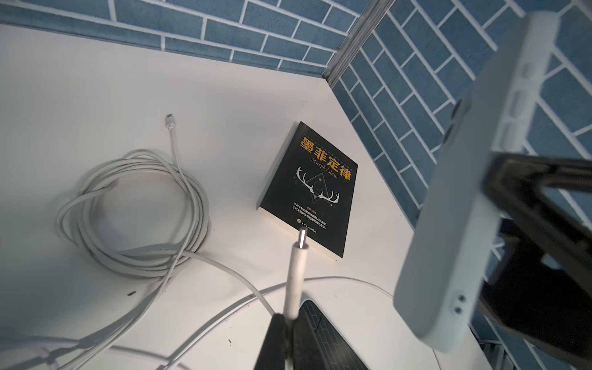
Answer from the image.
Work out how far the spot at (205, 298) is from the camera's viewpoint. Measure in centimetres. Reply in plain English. The spot at (205, 298) appears at a camera distance of 21.9 cm.
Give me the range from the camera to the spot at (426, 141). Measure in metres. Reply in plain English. In camera coordinates, the spot at (426, 141) has a depth of 0.464 m.
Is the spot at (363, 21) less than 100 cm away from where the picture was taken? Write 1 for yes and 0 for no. 1
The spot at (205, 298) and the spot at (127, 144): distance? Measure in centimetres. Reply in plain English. The real-world distance between the spot at (205, 298) and the spot at (127, 144) is approximately 19.0 cm.
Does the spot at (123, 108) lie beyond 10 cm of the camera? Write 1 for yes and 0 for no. 1
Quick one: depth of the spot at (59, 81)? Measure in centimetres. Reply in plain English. The depth of the spot at (59, 81) is 23.8 cm.
